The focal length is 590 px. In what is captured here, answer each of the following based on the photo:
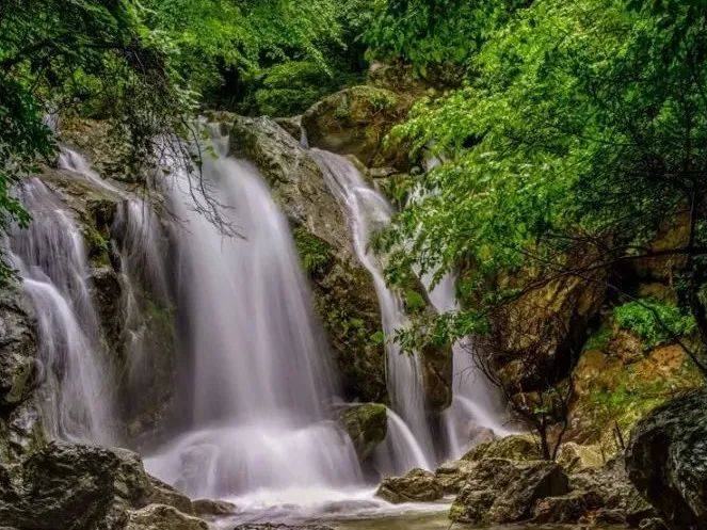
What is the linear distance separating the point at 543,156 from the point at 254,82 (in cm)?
2066

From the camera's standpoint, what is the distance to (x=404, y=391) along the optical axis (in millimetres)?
12223

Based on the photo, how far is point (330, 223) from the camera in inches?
562

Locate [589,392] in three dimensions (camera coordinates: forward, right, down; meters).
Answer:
(11.65, 4.69, 2.54)

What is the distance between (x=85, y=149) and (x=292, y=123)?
729 cm

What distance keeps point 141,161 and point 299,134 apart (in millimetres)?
14567

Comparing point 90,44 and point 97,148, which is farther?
point 97,148

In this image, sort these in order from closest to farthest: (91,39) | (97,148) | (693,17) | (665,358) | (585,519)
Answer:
(693,17) < (91,39) < (585,519) < (665,358) < (97,148)

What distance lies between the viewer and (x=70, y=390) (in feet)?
28.5

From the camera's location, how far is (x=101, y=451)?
5266 millimetres

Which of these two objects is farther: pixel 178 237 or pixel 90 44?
pixel 178 237

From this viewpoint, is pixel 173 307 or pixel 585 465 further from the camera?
pixel 173 307

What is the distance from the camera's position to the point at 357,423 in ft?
34.1

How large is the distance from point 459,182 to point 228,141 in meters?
11.7

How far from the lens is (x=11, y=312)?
802 cm

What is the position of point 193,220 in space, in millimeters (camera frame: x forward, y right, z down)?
(13399, -3606, -1011)

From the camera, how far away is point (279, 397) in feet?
38.1

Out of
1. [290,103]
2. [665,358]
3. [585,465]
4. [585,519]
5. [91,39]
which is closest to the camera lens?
[91,39]

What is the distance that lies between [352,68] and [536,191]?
21.2 meters

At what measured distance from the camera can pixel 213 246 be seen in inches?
514

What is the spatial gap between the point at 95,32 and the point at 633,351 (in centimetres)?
1120

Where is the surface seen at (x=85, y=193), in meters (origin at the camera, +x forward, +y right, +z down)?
(11.13, -4.99, -1.33)

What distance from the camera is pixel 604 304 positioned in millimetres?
12911
